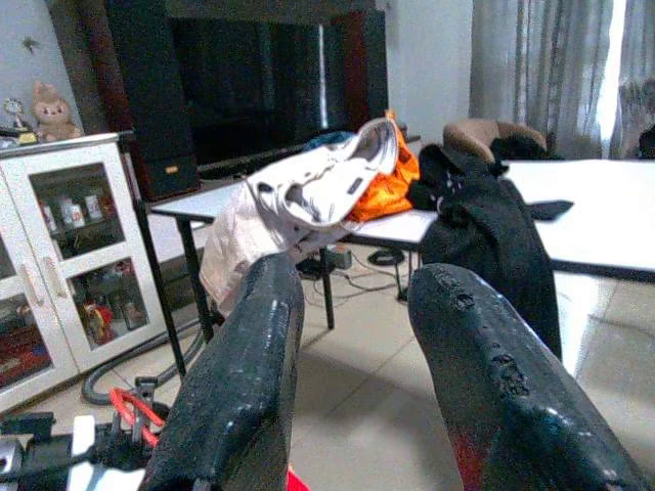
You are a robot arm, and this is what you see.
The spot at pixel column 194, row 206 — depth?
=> 109.8 centimeters
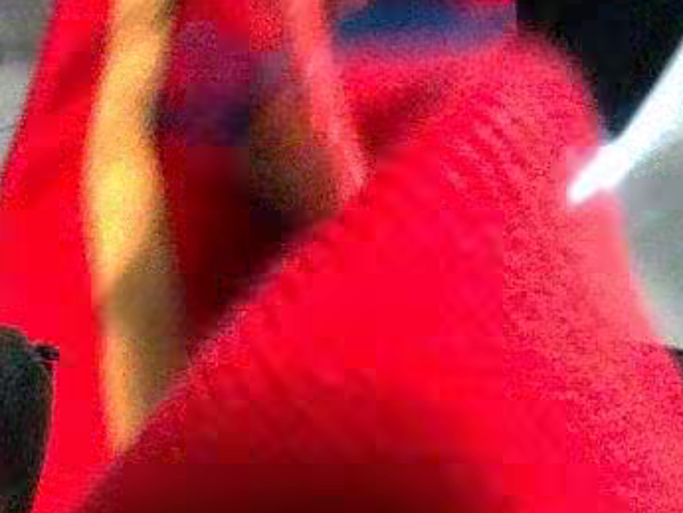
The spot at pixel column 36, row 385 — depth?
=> 8.6 centimeters
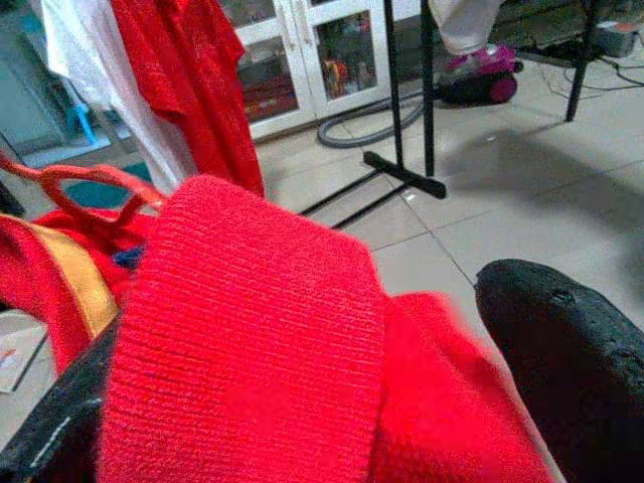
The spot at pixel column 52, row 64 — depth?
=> 66.6 centimeters
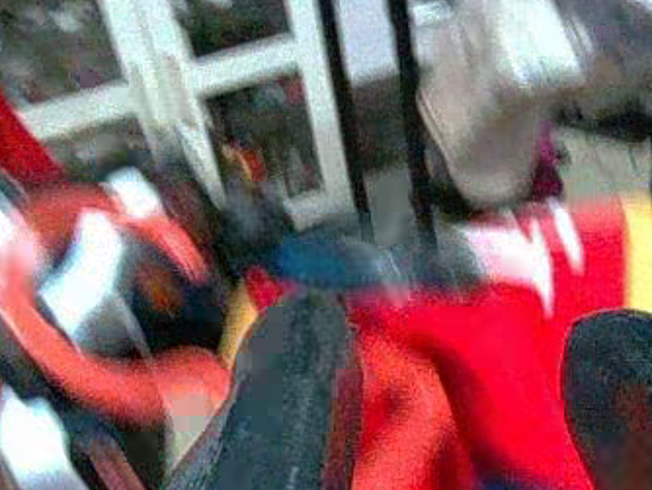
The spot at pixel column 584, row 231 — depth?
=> 28.6 centimeters
